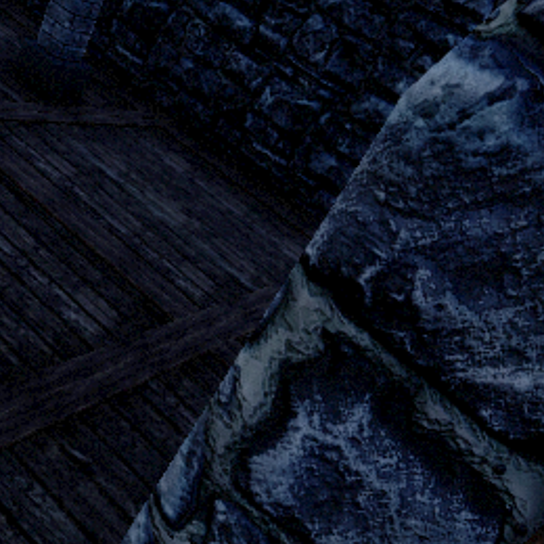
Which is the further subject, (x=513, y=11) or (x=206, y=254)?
(x=206, y=254)

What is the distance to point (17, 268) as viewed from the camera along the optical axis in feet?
13.2

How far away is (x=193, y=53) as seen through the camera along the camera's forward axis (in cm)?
825

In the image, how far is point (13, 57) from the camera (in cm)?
736

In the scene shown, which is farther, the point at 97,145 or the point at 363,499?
the point at 97,145

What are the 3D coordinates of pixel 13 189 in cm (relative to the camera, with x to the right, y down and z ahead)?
(-195, -61, 485)

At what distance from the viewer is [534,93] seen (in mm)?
1205

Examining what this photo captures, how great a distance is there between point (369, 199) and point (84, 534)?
2063mm

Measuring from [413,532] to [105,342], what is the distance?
2783 mm

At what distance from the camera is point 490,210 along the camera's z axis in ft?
4.13

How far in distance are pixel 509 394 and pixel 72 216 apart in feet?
13.6

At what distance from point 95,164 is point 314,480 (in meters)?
5.04

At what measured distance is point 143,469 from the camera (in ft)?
10.4

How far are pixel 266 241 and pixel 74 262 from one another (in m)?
2.48

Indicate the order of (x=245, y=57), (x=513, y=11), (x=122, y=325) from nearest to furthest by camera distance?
(x=513, y=11) < (x=122, y=325) < (x=245, y=57)

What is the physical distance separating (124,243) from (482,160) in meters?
4.06

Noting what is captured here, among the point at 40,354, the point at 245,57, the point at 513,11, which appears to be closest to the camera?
the point at 513,11

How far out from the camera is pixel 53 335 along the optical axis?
3669 mm

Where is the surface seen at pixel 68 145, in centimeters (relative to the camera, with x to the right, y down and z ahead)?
(-191, -115, 606)

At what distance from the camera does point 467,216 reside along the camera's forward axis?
50.3 inches

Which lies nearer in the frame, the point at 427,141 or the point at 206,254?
the point at 427,141

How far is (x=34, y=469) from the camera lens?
2835mm

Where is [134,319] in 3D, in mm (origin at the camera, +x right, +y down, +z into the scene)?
(-902, 315, 4241)
